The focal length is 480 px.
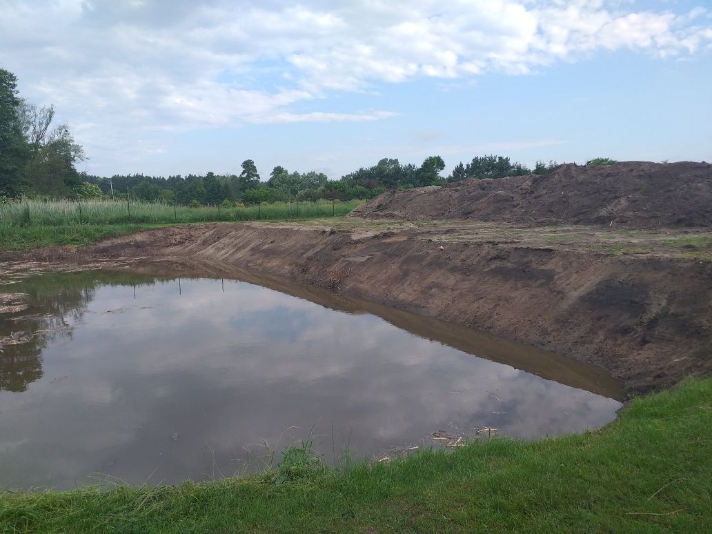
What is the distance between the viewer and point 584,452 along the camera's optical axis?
14.3 feet

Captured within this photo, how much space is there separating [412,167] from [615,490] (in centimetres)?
5135

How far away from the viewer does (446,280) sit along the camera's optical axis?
541 inches

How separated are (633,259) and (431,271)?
5.55 m

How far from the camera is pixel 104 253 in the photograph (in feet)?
88.2

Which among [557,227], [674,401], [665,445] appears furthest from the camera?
[557,227]

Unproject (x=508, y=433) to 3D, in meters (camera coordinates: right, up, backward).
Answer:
(2.12, -2.32, -6.64)

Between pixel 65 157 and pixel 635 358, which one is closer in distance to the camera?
pixel 635 358

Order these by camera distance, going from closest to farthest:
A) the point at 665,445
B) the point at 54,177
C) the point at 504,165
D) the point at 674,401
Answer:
the point at 665,445 < the point at 674,401 < the point at 54,177 < the point at 504,165

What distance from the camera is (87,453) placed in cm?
606

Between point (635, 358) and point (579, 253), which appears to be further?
point (579, 253)

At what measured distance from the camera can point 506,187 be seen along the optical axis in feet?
84.3

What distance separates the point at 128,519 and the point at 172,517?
1.07 feet

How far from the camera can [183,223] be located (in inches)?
1278

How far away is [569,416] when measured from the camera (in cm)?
722

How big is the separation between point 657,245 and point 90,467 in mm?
12925

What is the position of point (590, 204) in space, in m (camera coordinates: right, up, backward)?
(9.45, 2.52, -19.20)

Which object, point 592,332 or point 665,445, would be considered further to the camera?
point 592,332

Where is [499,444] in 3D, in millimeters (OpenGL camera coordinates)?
(1527, -1886, -5055)

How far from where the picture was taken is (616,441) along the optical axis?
4.55 meters

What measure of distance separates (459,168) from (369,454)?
4359cm

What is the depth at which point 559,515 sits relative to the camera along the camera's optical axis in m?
3.46

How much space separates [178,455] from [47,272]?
19.6 meters
